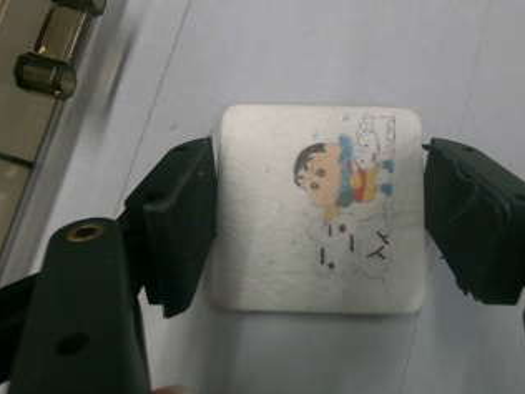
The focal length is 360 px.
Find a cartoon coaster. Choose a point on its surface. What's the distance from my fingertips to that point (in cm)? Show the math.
Where the fingertips would meet: at (311, 184), depth ≈ 10.8 cm
Cartoon coaster: at (318, 250), depth ≈ 8.9 cm
Forward = object depth - fingertip depth = 8.9 - 10.8 = -1.9 cm
Right of the fingertips ≈ 0.1 cm
Down from the fingertips ≈ 1.7 cm
Total distance = √(forward² + right² + down²) = √((-1.9)² + 0.1² + 1.7²) = 2.6 cm
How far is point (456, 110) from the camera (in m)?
0.108
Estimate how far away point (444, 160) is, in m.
0.085
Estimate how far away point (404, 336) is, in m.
0.100
